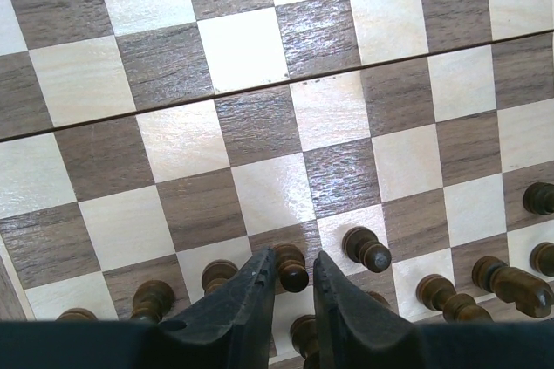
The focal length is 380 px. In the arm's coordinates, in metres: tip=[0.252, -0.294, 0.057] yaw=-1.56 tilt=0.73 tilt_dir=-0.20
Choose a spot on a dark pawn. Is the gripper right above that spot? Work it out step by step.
Dark pawn: pixel (545, 200)
Going straight down, the gripper lands at: (292, 257)
Offset right in the image ≈ 0.119 m
Offset up in the image ≈ 0.019 m
Image right, in the arm's axes = (cos(yaw), sin(yaw)) = (cos(-1.56), sin(-1.56)) = (0.011, -1.000)
Image up, in the arm's axes = (-sin(yaw), cos(yaw)) = (1.000, 0.011)
Move = offset right × image right + offset up × image up = 0.119 × (0.011, -1.000) + 0.019 × (1.000, 0.011) = (0.020, -0.119) m
Goal = tip + move = (0.252, -0.294) + (0.020, -0.119) = (0.272, -0.413) m
Distance to move = √(0.020² + (-0.119)²) = 0.121 m
Lined up (within 0.02 m)? 0.121 ≥ 0.02, so no
